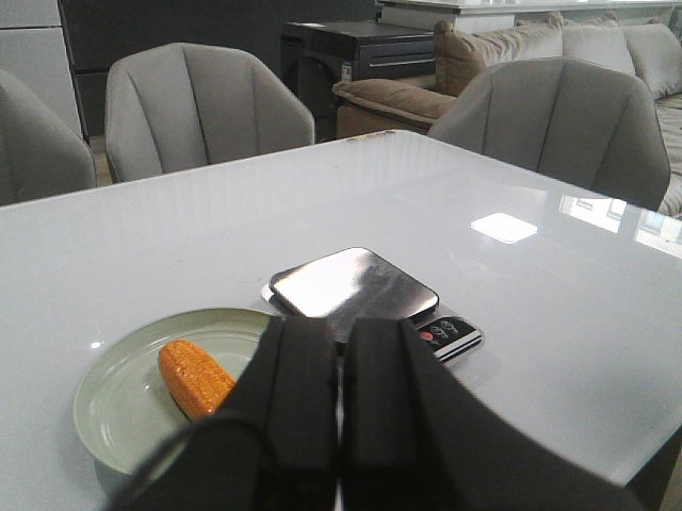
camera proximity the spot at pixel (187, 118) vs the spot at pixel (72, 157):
The spot at pixel (72, 157).
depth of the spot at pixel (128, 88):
1146 millimeters.
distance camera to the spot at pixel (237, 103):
1287 millimeters.
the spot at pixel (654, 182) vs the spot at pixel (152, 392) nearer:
The spot at pixel (152, 392).
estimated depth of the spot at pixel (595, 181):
1122 millimeters.
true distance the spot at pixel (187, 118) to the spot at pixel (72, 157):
304 millimeters.
